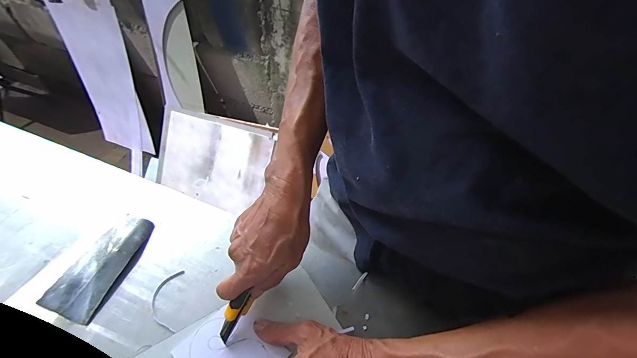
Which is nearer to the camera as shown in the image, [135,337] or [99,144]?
[135,337]

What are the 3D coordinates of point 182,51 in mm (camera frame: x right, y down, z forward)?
(-475, -445, 1123)

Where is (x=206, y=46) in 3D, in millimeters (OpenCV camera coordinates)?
(-402, -477, 1159)

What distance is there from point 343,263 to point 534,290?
8.80 inches

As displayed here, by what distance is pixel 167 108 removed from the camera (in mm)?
1263

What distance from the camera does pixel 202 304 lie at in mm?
375

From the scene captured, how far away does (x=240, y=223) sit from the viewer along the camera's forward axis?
1.123 feet

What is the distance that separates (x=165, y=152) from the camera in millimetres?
1299

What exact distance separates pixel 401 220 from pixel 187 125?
117.5 centimetres

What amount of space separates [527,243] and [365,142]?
140 mm

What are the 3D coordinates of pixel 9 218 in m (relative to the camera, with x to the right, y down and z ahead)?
(-0.422, 0.053, 0.440)

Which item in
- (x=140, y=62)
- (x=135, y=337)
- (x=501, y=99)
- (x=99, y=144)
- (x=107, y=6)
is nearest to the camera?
(x=501, y=99)

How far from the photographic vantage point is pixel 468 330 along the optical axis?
0.890 ft

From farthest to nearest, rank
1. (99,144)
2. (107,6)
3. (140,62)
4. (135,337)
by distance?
(99,144) > (140,62) > (107,6) > (135,337)

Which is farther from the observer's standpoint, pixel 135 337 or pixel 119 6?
pixel 119 6

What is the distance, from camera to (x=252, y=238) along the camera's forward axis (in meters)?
0.318

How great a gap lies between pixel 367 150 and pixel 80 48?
151.0cm

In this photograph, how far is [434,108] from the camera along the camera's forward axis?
8.98 inches

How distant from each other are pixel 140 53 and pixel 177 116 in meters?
0.292

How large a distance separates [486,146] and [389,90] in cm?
8.3

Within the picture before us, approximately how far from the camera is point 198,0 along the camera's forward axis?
1012 millimetres

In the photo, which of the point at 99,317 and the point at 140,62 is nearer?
the point at 99,317

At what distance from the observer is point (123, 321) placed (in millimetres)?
362
